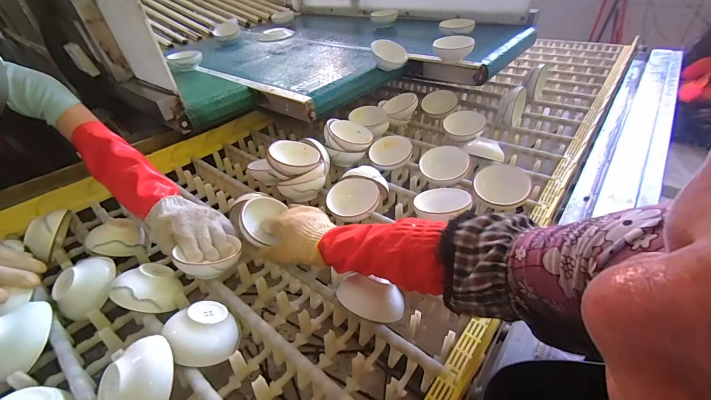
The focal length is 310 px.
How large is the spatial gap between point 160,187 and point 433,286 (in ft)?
1.827

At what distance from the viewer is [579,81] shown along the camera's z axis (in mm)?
1041

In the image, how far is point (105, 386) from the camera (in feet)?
1.270

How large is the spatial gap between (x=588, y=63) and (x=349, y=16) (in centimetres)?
100.4

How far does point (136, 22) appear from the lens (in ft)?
2.298

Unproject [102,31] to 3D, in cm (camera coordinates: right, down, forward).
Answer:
(-67.2, -44.9, 83.1)

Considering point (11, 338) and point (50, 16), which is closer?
point (11, 338)

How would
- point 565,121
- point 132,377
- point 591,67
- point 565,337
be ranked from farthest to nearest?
point 591,67 > point 565,121 > point 132,377 > point 565,337

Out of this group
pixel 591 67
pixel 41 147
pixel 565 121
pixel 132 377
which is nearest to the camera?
pixel 132 377

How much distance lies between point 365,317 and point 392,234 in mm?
136

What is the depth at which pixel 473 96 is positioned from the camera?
3.511ft

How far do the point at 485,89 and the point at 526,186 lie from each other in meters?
0.609

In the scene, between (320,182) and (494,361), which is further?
(320,182)

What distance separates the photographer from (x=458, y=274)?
0.346 m

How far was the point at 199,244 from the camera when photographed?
0.547 m

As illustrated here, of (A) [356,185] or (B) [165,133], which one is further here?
(B) [165,133]

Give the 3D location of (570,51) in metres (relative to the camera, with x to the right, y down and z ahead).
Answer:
(0.856, -0.591, 1.258)

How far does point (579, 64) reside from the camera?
3.795 ft

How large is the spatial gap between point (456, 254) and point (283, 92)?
0.666 meters

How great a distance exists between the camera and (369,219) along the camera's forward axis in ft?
2.169

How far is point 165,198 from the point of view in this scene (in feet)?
1.930

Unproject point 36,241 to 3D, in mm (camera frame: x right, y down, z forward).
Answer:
(-614, 80, 601)

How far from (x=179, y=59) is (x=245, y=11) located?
2.799 ft
